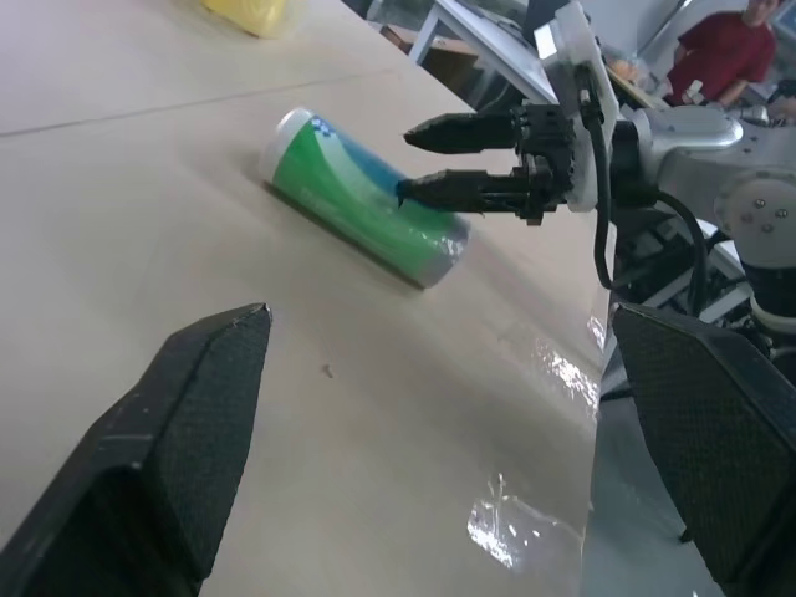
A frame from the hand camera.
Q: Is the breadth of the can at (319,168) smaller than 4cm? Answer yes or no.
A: no
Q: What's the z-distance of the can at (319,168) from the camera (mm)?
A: 305mm
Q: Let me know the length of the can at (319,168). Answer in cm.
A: 14.0cm
